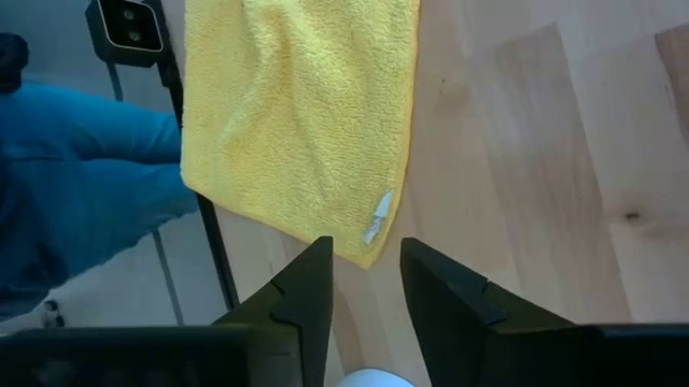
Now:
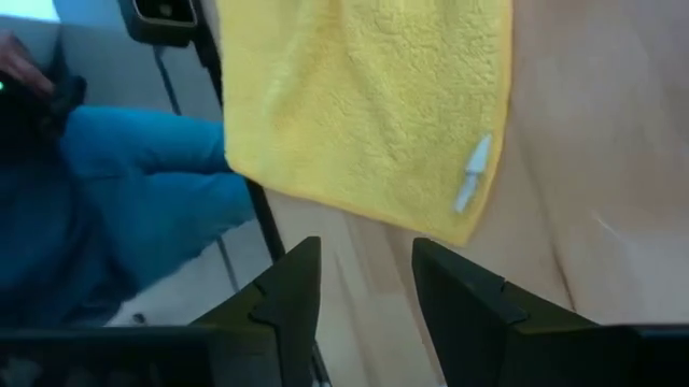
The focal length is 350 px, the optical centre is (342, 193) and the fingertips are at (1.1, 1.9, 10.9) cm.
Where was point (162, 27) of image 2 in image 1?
[129, 51]
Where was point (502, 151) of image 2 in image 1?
[399, 204]
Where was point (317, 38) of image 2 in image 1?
[269, 93]
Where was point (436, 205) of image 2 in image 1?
[351, 236]
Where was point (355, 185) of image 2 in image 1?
[292, 212]
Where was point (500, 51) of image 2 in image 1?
[402, 133]
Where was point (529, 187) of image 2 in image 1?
[414, 232]
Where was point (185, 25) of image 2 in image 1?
[152, 51]
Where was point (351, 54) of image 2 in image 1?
[296, 112]
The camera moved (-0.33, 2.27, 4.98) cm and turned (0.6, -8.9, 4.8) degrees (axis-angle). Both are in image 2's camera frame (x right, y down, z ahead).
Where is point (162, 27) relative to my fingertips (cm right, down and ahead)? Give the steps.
In image 1: (129, 51)
Lens distortion: small
Without the rotation = (129, 51) rotated by (-0.6, 8.9, -4.8) degrees = (188, 81)
Parallax in y = 81 - 27 = 54 px
Pixels from centre = 81 - 193 = -112 px
Depth = (focal length · move down - pixels from centre · move ahead) / parallax = (350 · 2.27 - (-112) · 4.98) / 54 = (794.5 - (-557.76)) / 54 = 1352.26 / 54 = 25.0 cm
Right of the camera ≈ -13.1 cm
Down from the camera ≈ -12.0 cm
Offset = (right, down, depth) - fingertips = (-13.1, -12.0, 25.0) - (1.1, 1.9, 10.9) = (-14.2, -13.9, 14.1) cm
Would the fingertips close on that exact spot? no
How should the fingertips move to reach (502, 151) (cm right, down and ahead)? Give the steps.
In image 1: (399, 204)
Lens distortion: small
Without the rotation = (399, 204) rotated by (-0.6, 8.9, -4.8) degrees = (458, 201)
Parallax in y = 201 - 151 = 50 px
Pixels from centre = 201 - 193 = 8 px
Depth = (focal length · move down - pixels from centre · move ahead) / parallax = (350 · 2.27 - 8 · 4.98) / 50 = (794.5 - 39.84) / 50 = 754.66 / 50 = 15.1 cm
Right of the camera = (x - centre x) · depth / focal length = (502 - 342) · 15.1 / 350 = 6.9 cm
Down from the camera = (y - centre y) · depth / focal length = (151 - 193) · 15.1 / 350 = -1.8 cm
Offset = (right, down, depth) - fingertips = (6.9, -1.8, 15.1) - (1.1, 1.9, 10.9) = (5.8, -3.7, 4.2) cm
Would the fingertips close on that exact spot? no
